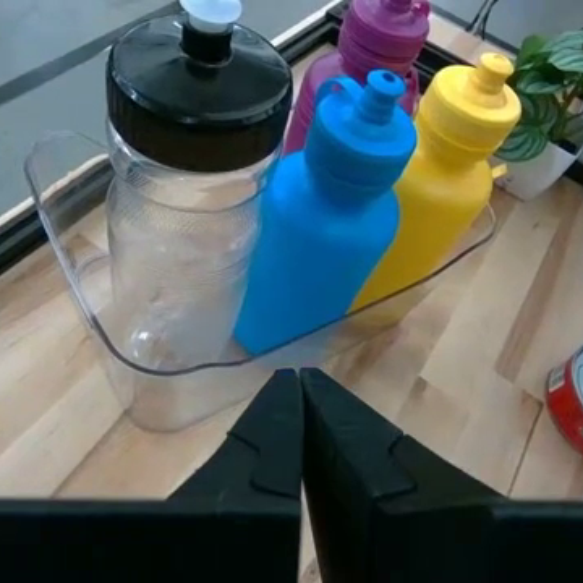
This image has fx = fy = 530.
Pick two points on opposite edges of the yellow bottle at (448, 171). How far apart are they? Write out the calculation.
True size ~ 13.2 cm
Edge pixels: (411, 284), (488, 54)
Apparent size = sqrt((488 - 411)**2 + (284 - 54)**2) = 243 px
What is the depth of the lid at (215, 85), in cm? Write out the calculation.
True size ~ 6.3 cm
Edge pixels: (107, 85), (290, 85)
Apparent size = 290 - 107 = 183 px
Distance = focal length * true size / apparent size = 530 * 6.3 / 183 = 18.2 cm
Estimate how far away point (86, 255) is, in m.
0.379
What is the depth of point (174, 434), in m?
0.320
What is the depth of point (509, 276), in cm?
45.0
